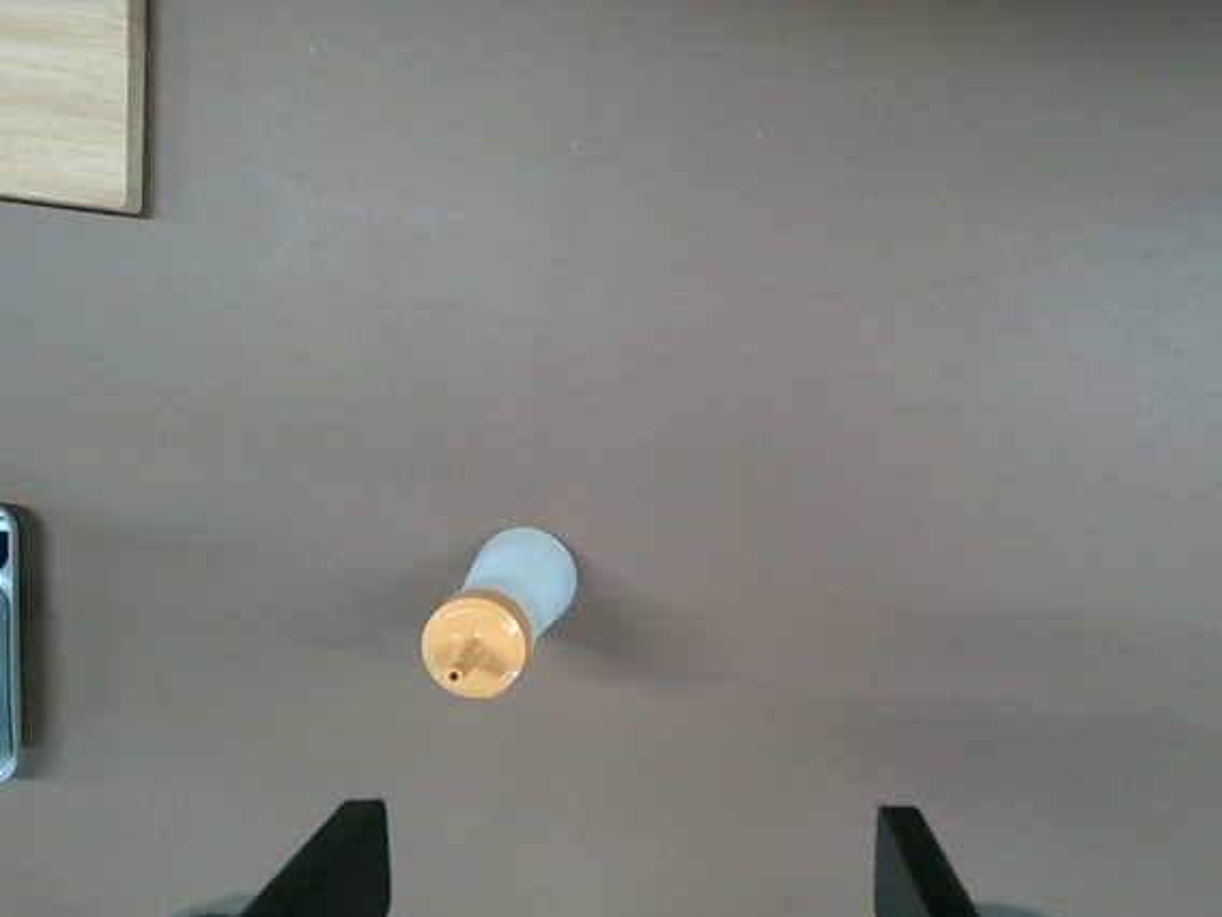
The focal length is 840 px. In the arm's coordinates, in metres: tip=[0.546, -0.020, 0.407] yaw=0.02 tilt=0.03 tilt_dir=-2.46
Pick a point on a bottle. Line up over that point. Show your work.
Bottle: at (480, 636)
Spot straight below the gripper: (687, 526)
Gap right in the picture ≈ -0.101 m
Gap up in the picture ≈ -0.032 m
Picture right, in the arm's axes = (cos(yaw), sin(yaw)) = (cos(0.02), sin(0.02)) = (1.000, 0.020)
Picture up, in the arm's axes = (-sin(yaw), cos(yaw)) = (-0.020, 1.000)
Move = gap right × picture right + gap up × picture up = -0.101 × (1.000, 0.020) + (-0.032) × (-0.020, 1.000) = (-0.100, -0.034) m
Goal = tip + move = (0.546, -0.020) + (-0.100, -0.034) = (0.446, -0.054) m
Distance to move = √((-0.100)² + (-0.034)²) = 0.106 m
Lined up already (within 0.02 m)? 0.106 ≥ 0.02, so no
